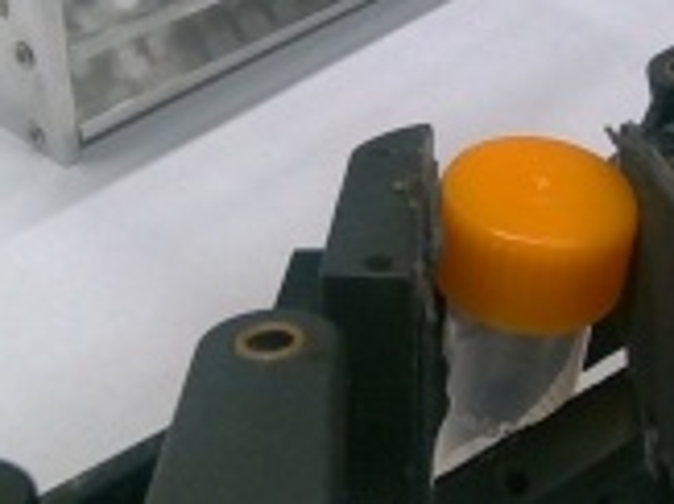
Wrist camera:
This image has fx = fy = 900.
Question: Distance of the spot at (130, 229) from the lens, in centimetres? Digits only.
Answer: 28.6

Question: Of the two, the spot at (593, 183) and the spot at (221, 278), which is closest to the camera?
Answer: spot at (593, 183)

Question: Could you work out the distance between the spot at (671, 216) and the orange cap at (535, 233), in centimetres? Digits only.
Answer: 1.3

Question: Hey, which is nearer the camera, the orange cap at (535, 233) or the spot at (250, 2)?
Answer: orange cap at (535, 233)

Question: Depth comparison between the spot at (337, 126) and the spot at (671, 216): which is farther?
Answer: spot at (337, 126)

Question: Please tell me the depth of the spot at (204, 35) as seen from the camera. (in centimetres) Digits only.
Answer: 32.6

